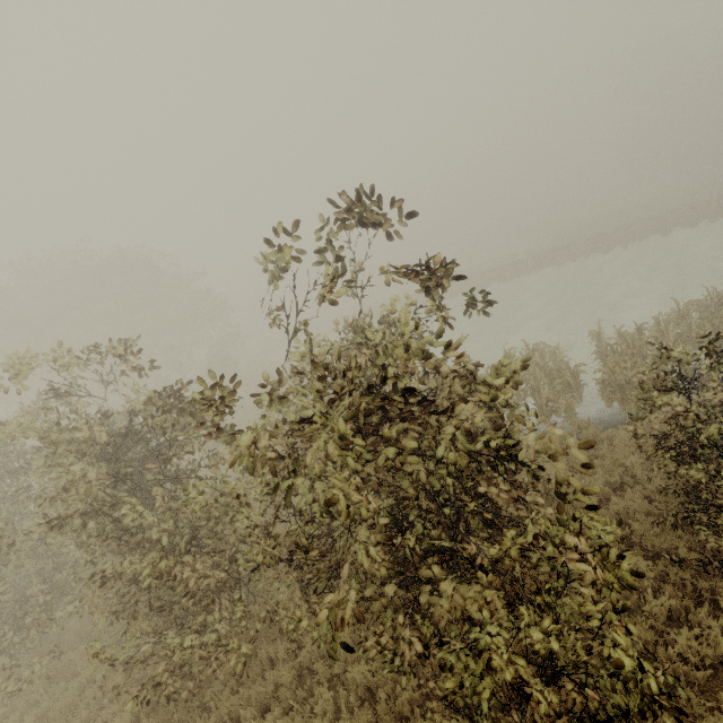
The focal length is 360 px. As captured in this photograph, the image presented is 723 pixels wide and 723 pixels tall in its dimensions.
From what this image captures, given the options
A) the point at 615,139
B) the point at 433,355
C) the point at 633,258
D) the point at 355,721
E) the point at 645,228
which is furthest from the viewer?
the point at 615,139

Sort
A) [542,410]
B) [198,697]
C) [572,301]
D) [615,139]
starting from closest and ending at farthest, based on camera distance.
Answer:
[198,697], [542,410], [572,301], [615,139]

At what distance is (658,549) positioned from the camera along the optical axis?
668cm

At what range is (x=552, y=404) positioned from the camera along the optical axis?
11.8 m

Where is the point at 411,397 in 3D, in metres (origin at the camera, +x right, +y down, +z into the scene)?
(0.47, 0.33, 3.35)

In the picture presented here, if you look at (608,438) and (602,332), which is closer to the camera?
(608,438)

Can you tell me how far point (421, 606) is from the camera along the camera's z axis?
16.4ft

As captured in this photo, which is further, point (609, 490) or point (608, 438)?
point (608, 438)

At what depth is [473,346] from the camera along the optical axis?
76.2 ft

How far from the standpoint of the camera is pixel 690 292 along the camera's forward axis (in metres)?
18.5

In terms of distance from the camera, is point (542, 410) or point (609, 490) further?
point (542, 410)

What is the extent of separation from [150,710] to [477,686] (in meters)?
8.24

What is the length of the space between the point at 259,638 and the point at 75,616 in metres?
7.19

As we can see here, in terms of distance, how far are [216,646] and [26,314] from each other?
93.3 feet

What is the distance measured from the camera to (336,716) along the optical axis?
621 cm

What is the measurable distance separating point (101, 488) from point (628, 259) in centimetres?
3489

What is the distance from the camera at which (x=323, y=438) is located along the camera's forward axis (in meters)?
2.77

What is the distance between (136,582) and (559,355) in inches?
612

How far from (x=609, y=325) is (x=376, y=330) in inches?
706

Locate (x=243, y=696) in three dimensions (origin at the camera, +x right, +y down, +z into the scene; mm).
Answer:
(-2222, 6305, 6805)
